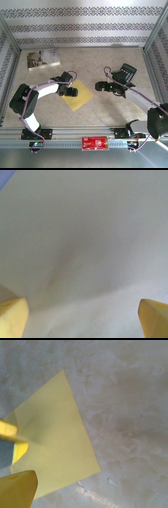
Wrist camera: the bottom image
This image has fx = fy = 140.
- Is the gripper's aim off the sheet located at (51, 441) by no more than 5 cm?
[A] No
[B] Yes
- A
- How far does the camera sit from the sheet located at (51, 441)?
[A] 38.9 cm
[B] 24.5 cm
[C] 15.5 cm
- B
